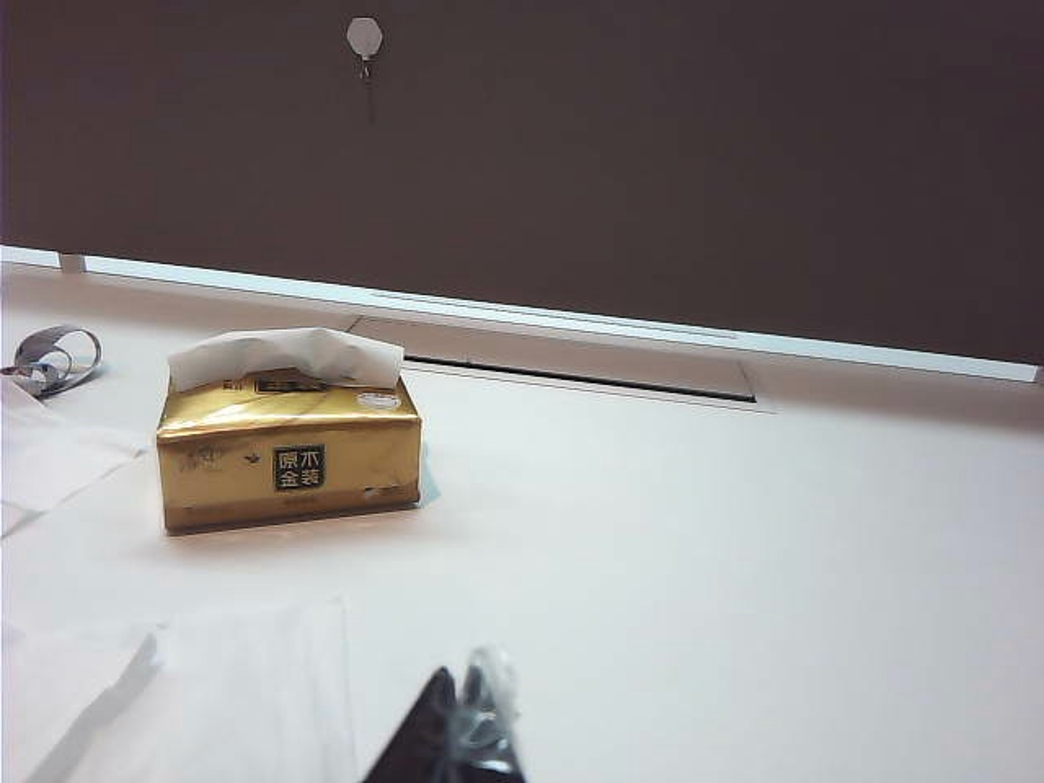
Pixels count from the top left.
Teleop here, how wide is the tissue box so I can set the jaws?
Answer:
8.4 cm
